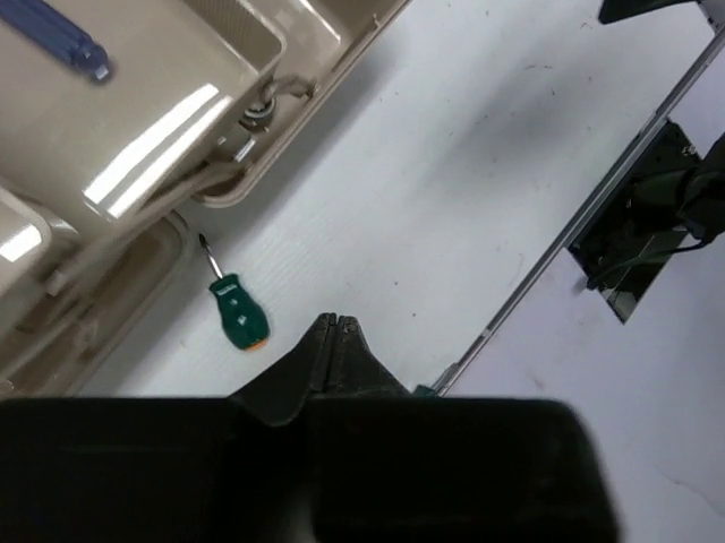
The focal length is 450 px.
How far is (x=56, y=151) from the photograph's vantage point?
0.208 meters

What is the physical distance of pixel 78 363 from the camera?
24.7cm

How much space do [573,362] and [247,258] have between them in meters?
0.356

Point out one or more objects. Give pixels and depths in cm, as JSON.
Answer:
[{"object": "purple screwdriver", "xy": [57, 32], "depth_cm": 20.0}]

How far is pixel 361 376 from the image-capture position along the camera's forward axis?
3.62 inches

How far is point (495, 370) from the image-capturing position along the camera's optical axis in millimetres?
441

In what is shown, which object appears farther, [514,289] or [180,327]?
[514,289]

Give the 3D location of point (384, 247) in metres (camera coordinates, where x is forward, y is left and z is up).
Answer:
(0.401, -0.028, 0.026)

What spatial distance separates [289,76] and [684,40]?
514 millimetres

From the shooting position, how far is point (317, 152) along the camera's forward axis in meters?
0.378

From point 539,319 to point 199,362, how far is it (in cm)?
33.1

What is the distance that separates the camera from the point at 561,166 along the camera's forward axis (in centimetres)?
45.7

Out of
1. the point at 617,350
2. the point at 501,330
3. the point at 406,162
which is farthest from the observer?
the point at 617,350

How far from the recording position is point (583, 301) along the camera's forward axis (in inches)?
18.63

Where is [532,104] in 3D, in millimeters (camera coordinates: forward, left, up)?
(443, -180, 172)

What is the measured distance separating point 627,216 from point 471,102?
21.4 cm

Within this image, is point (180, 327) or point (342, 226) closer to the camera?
point (180, 327)

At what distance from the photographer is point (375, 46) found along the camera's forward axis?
39.1cm
